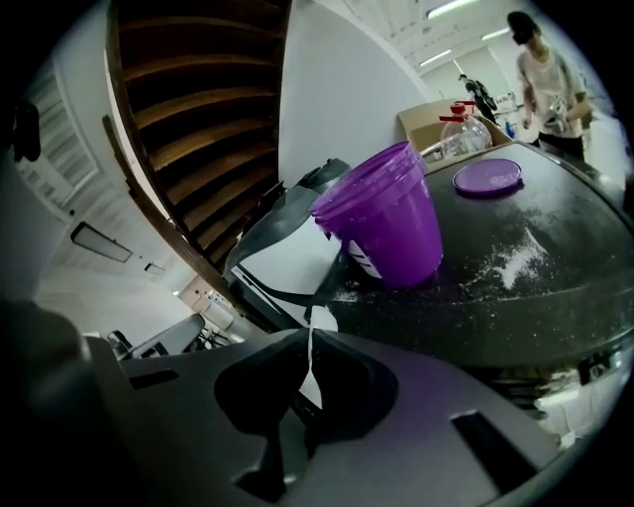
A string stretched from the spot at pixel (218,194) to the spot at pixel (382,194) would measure 1.476 meters.
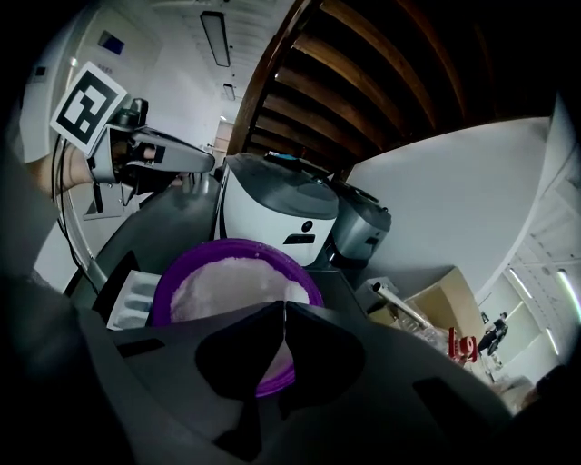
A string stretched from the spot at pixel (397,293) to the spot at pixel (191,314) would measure 1.204 meters.
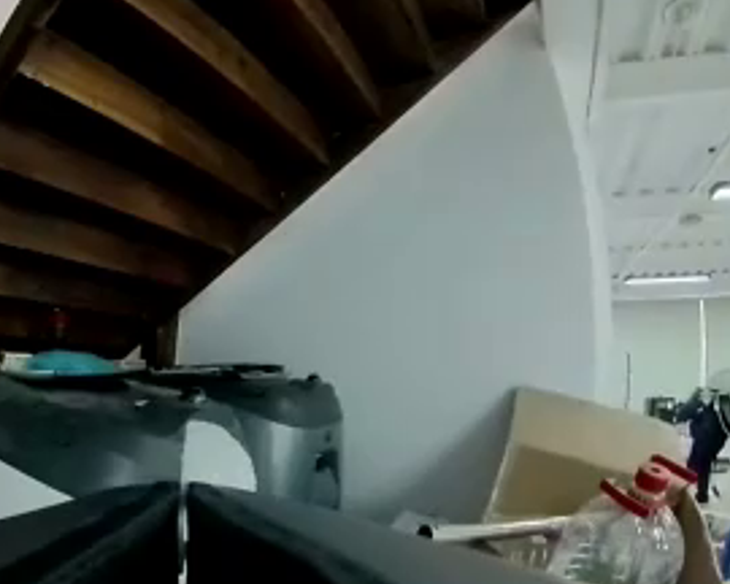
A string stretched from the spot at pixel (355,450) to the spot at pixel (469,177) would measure 1.073 meters.
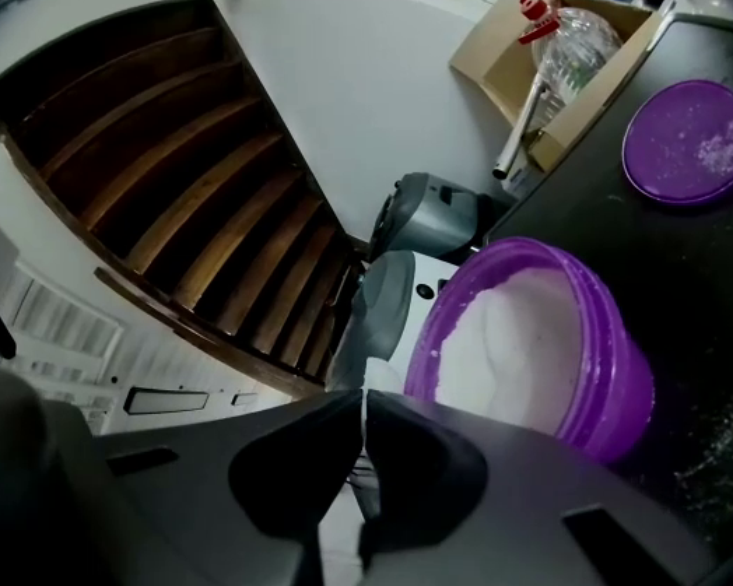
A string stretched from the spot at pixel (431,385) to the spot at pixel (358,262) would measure 1.962 meters.
